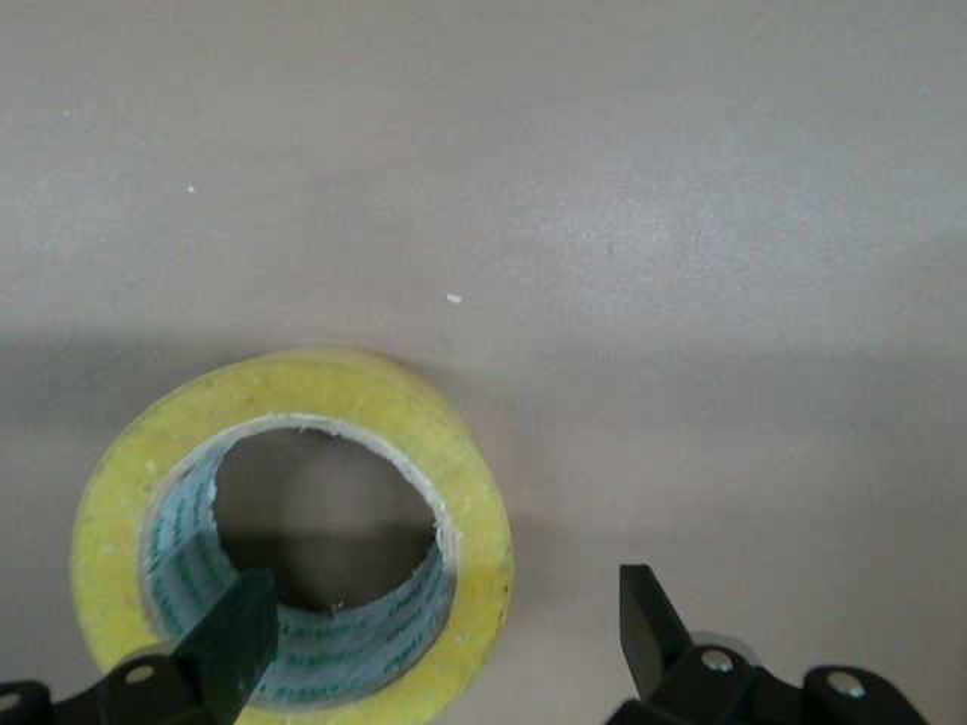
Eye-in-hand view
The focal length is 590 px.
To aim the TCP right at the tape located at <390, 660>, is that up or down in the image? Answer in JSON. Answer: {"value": "down"}
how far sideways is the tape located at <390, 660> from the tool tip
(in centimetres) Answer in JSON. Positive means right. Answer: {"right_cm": -1.6}
